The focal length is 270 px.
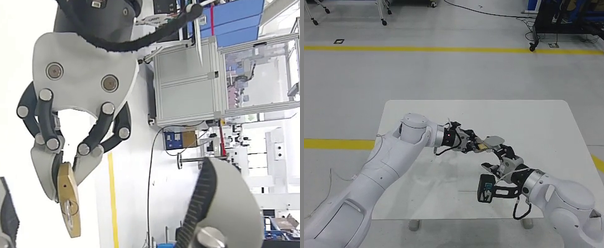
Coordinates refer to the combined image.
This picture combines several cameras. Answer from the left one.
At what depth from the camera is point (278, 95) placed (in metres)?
3.717

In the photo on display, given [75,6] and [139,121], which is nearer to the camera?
[75,6]

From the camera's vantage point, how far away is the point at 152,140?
3.772 m

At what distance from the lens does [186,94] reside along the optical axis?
12.021 ft

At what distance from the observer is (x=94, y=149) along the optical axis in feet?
0.625

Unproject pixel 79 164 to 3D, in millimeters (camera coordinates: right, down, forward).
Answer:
(-49, 29, 187)

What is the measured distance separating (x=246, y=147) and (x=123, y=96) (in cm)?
710.0

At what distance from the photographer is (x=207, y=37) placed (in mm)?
3767

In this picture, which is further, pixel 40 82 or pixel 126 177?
pixel 126 177

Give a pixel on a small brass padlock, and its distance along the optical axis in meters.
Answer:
(69, 206), 0.165 meters

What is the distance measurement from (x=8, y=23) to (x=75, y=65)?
13.20 inches

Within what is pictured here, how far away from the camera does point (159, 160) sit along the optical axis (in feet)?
13.224

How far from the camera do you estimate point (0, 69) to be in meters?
0.397

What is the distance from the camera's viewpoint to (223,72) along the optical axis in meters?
3.634

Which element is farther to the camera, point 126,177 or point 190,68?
point 190,68

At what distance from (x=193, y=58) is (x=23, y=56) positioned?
340.5cm

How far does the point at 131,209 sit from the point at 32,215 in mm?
2482

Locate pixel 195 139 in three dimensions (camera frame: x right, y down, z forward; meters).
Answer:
(0.703, 0.257, 4.296)
